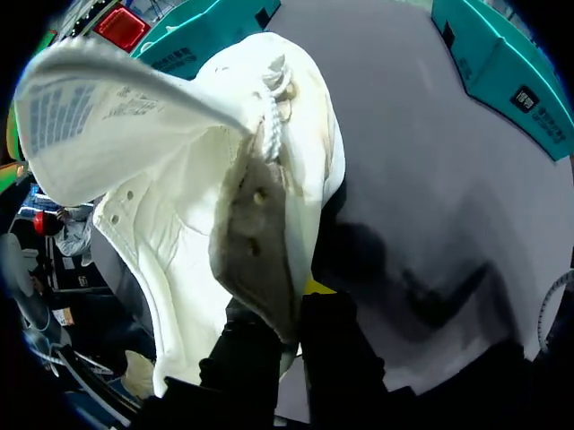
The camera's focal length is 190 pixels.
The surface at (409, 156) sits 0.189 meters from the camera.
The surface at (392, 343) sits 0.165 meters from the camera.
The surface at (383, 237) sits 0.189 meters from the camera.
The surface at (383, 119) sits 0.202 meters from the camera.
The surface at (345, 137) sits 0.213 meters from the camera.
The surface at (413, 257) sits 0.176 meters from the camera.
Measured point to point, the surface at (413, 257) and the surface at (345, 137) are 0.162 meters apart.
